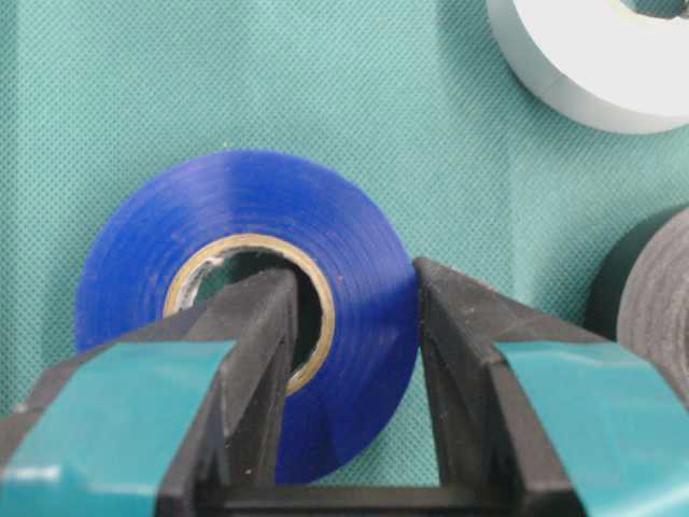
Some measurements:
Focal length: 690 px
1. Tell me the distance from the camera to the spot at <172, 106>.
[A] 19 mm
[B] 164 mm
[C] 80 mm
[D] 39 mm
B
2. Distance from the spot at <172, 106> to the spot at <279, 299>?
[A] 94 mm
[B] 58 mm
B
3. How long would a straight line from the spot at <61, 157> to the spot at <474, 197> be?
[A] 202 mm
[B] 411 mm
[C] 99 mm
C
